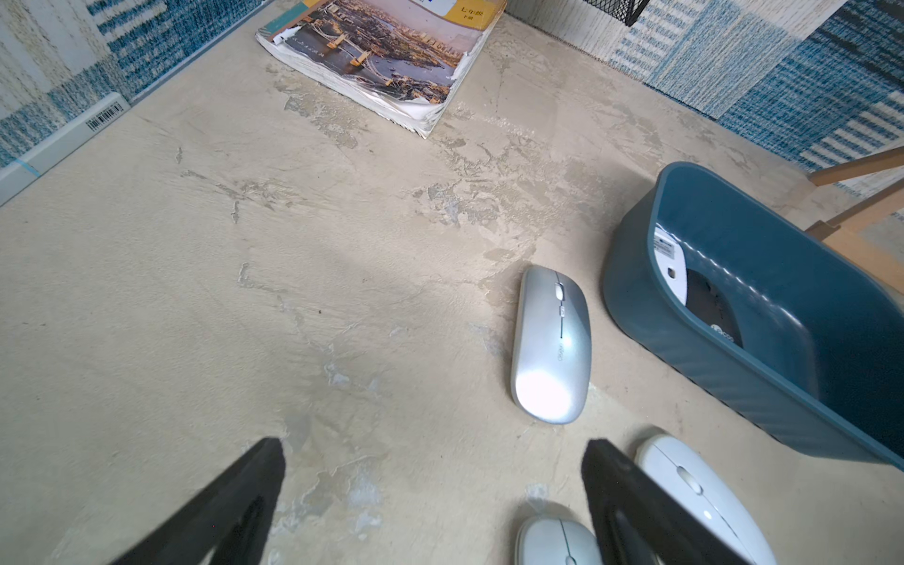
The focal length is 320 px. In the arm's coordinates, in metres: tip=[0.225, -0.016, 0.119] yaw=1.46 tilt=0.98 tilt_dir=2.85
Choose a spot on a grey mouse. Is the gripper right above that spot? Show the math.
Grey mouse: at (551, 358)
Going straight down, the gripper lands at: (389, 454)
Error right in the image ~ 0.099 m
Error up in the image ~ 0.052 m
Image right, in the arm's axes = (cos(yaw), sin(yaw)) = (cos(1.46), sin(1.46)) = (0.111, 0.994)
Image up, in the arm's axes = (-sin(yaw), cos(yaw)) = (-0.994, 0.111)
Move = error right * image right + error up * image up = 0.099 * (0.111, 0.994) + 0.052 * (-0.994, 0.111) = (-0.041, 0.104) m
Goal = tip + move = (0.225, -0.016) + (-0.041, 0.104) = (0.184, 0.088) m
Length of the move = sqrt((-0.041)**2 + 0.104**2) = 0.112 m
Lined up (within 0.02 m)? 0.112 >= 0.02, so no
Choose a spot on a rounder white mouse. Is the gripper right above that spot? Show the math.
Rounder white mouse: at (670, 462)
Going straight down, the gripper lands at: (389, 454)
Error right in the image ~ 0.186 m
Error up in the image ~ -0.005 m
Image right, in the arm's axes = (cos(yaw), sin(yaw)) = (cos(1.46), sin(1.46)) = (0.111, 0.994)
Image up, in the arm's axes = (-sin(yaw), cos(yaw)) = (-0.994, 0.111)
Move = error right * image right + error up * image up = 0.186 * (0.111, 0.994) + (-0.005) * (-0.994, 0.111) = (0.026, 0.184) m
Goal = tip + move = (0.225, -0.016) + (0.026, 0.184) = (0.251, 0.168) m
Length of the move = sqrt(0.026**2 + 0.184**2) = 0.186 m
Lined up (within 0.02 m)? 0.186 >= 0.02, so no
